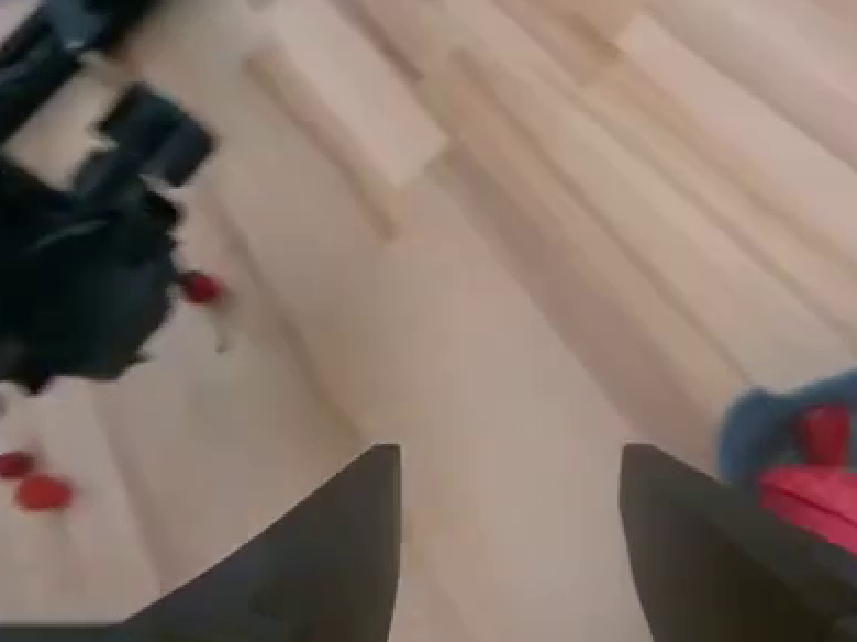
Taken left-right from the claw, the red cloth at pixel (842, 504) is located 11.7 centimeters right.
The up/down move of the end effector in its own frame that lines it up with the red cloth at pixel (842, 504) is 7.4 centimeters down.
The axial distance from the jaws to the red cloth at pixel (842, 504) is 10.3 centimeters.
